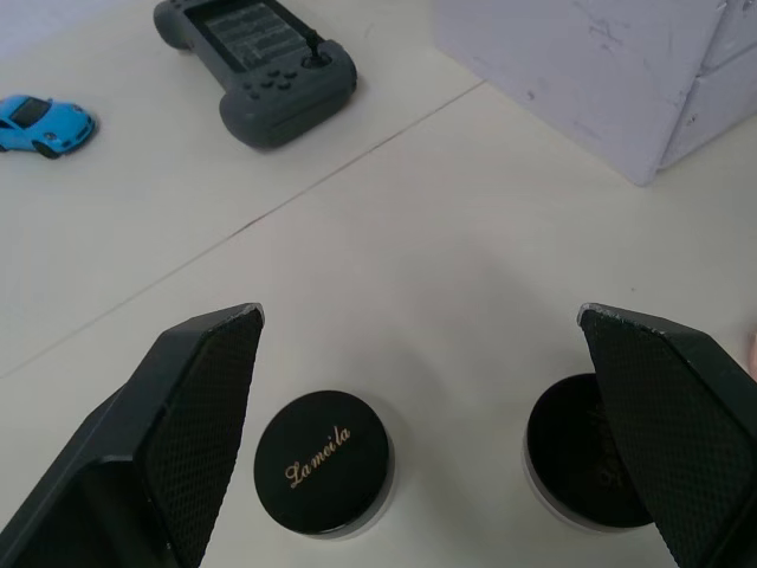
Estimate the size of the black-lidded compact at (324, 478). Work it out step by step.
Actual size ~ 5.1 cm
Edges: (324, 391), (324, 537)
Apparent size = 537 - 391 = 146 px
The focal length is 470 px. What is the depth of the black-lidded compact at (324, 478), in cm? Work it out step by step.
Depth = focal length * actual size / apparent size = 470 * 5.1 / 146 = 16.4 cm
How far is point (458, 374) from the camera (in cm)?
20.6
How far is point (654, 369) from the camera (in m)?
0.074
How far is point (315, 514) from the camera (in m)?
0.159
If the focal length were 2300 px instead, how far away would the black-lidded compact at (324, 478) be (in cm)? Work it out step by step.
Depth = focal length * actual size / apparent size = 2300 * 5.1 / 146 = 80.3 cm
